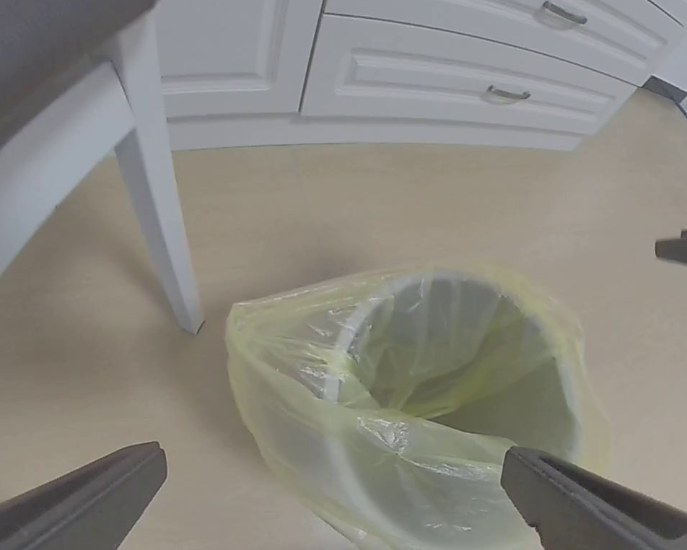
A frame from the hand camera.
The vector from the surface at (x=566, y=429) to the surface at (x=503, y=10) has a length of 575mm.
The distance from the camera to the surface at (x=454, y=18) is 477mm.
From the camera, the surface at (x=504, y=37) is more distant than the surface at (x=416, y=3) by 81mm.
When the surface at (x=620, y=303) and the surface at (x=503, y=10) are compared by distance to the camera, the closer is the surface at (x=503, y=10).
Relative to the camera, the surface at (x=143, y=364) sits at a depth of 434mm.
